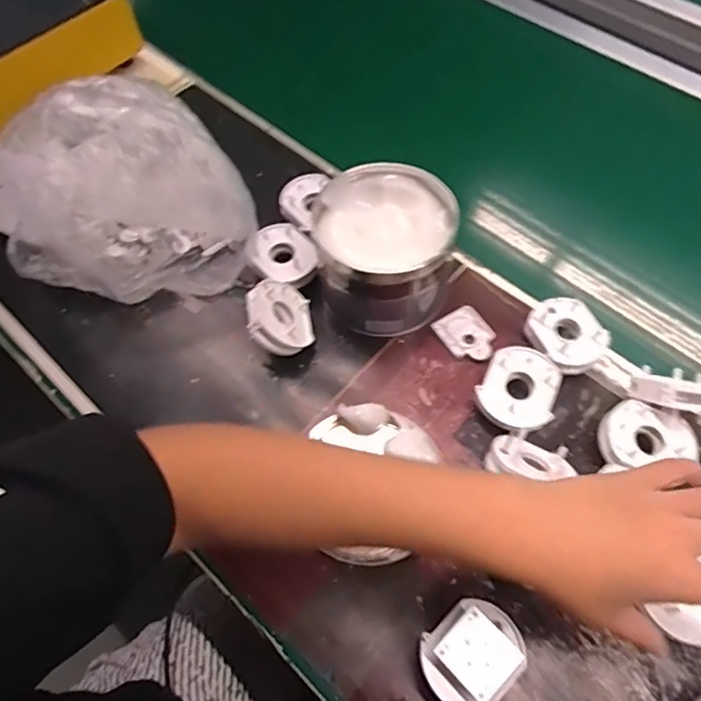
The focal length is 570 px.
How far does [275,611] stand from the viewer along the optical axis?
0.445 meters

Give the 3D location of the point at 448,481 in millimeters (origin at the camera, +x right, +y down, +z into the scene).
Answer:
(58, 78, 338)

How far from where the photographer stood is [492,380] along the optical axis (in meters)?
0.496

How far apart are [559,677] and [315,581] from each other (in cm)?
19.3

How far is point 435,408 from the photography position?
1.703 feet

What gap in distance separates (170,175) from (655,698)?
2.005 ft

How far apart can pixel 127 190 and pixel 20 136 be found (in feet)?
0.349

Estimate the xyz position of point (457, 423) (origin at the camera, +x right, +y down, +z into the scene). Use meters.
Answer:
(0.096, 0.066, 0.509)

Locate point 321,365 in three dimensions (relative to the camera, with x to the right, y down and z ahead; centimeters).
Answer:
(-2.9, 1.4, 56.6)

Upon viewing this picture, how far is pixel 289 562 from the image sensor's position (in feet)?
1.502

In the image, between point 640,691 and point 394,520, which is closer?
point 394,520

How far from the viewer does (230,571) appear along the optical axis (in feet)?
1.473

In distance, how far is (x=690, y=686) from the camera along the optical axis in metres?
0.404

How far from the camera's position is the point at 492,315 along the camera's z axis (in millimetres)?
563

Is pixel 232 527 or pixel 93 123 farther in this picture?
pixel 93 123

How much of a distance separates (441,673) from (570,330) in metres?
0.315

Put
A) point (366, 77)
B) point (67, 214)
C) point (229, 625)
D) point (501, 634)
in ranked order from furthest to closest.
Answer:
1. point (366, 77)
2. point (229, 625)
3. point (67, 214)
4. point (501, 634)

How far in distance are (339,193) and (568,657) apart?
43.0 centimetres

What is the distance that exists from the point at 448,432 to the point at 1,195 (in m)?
0.501

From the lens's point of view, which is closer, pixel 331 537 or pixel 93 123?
pixel 331 537

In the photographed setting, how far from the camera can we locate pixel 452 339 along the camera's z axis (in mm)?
548

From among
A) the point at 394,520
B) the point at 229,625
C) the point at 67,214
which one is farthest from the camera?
the point at 229,625

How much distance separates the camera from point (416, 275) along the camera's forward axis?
48.4 centimetres
